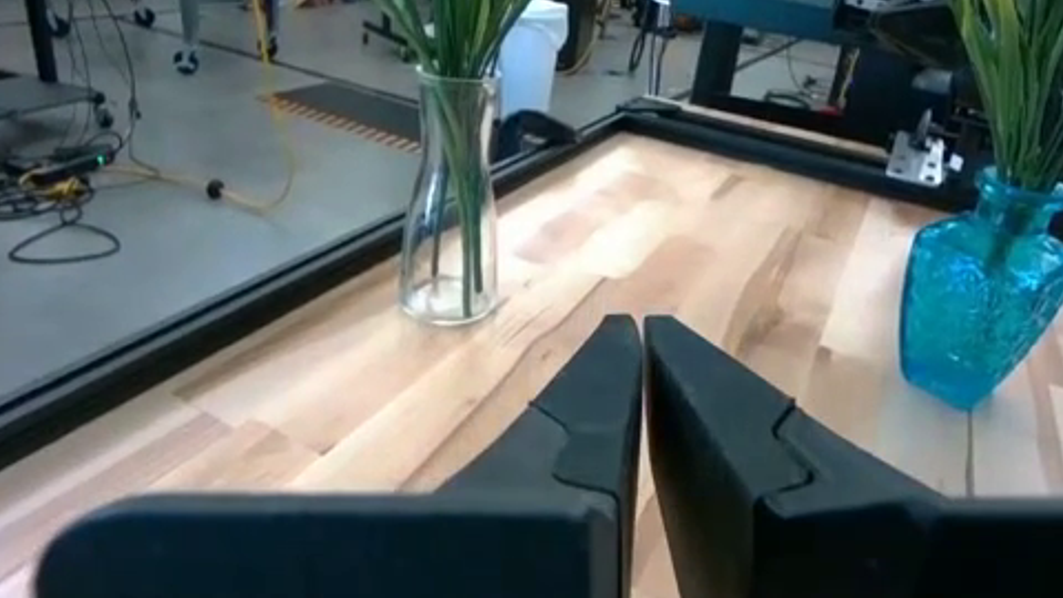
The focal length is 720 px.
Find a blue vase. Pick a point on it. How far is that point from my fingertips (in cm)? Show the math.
Where the fingertips would meet: at (644, 345), depth ≈ 11.0 cm
Blue vase: at (993, 271), depth ≈ 36.4 cm
Forward = object depth − fingertip depth = 36.4 − 11.0 = 25.4 cm
Right of the fingertips ≈ 20.2 cm
Down from the fingertips ≈ 0.7 cm
Distance = √(forward² + right² + down²) = √(25.4² + 20.2² + 0.7²) = 32.5 cm
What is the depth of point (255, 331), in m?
0.390
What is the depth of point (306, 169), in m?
2.709
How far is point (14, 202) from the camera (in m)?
2.219
